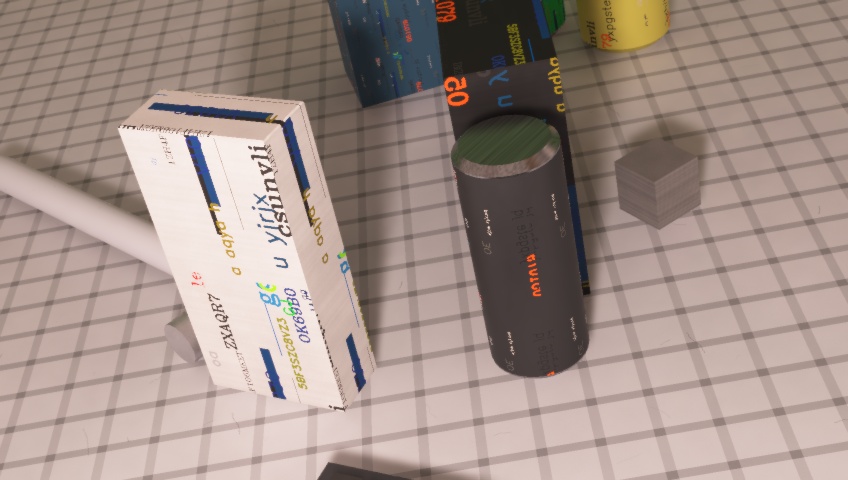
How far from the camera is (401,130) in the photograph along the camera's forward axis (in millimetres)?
906

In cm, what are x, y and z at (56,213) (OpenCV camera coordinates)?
(-25.1, -1.8, 87.3)

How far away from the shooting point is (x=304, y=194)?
2.016ft

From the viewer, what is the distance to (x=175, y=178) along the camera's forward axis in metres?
0.622

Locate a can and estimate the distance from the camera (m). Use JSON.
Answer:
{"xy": [522, 244], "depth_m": 0.615}

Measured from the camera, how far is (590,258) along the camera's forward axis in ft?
2.445

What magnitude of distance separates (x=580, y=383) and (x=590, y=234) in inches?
5.12

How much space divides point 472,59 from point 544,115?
4.6 centimetres

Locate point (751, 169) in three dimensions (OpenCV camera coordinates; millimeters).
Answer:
(202, -43, 788)

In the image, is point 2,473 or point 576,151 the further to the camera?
point 576,151

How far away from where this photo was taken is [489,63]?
0.641m

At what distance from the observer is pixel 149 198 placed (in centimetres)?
64.0

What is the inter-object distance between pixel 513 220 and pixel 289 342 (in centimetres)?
13.9

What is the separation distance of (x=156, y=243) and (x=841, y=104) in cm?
44.7

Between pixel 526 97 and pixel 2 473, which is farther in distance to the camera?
pixel 2 473

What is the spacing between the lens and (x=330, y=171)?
878mm

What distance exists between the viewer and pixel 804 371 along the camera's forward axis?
63.8 cm

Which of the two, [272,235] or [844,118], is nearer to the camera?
[272,235]
